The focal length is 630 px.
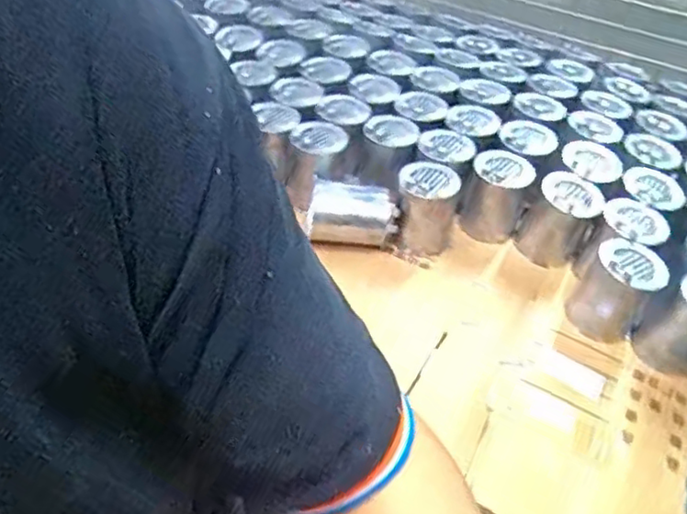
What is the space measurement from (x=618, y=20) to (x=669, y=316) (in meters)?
0.706

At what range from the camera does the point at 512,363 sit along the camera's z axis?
807 millimetres

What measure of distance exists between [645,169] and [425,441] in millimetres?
768

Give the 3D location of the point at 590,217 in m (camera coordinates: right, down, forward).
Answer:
(0.345, -0.056, 0.878)

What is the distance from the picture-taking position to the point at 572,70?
116.9cm

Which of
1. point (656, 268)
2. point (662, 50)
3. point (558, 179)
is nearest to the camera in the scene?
point (656, 268)

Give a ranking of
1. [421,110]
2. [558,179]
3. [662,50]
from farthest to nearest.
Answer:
[662,50] → [421,110] → [558,179]

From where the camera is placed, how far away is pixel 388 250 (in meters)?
0.941

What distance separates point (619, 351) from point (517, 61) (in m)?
0.587

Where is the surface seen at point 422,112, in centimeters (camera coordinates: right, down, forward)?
(13.0, -23.6, 102.4)

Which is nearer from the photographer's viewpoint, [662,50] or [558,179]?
[558,179]

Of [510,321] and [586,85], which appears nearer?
[510,321]

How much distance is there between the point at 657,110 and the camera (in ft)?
3.516

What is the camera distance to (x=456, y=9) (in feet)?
4.437

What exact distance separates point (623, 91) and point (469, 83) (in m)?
0.279

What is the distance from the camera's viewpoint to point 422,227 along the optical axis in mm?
911

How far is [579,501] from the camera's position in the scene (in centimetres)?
69.2

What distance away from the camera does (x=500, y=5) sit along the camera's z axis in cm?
132.3

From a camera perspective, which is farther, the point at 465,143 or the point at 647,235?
the point at 465,143

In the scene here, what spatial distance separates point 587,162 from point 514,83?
0.749 ft

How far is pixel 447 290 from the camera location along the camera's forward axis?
2.901ft

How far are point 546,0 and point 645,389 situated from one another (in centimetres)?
83.4

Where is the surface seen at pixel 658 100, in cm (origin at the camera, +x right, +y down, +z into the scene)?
(55.2, -27.5, 110.3)
